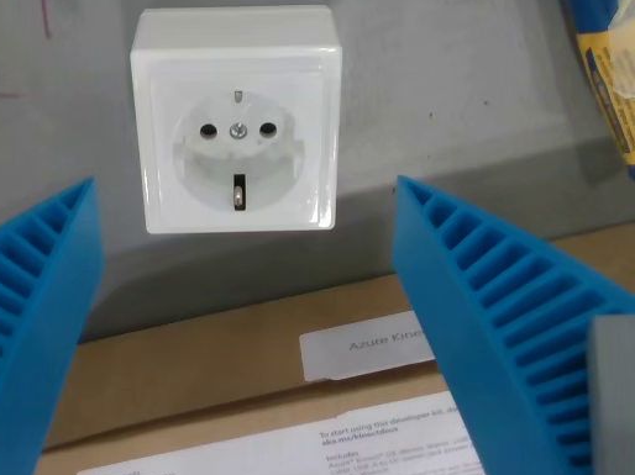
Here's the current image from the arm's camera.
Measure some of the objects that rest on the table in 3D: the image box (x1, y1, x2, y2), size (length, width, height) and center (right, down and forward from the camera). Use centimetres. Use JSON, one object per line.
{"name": "white power socket", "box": [131, 6, 342, 233], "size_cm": [6.0, 5.9, 5.0], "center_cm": [-2.6, -4.1, 24.1]}

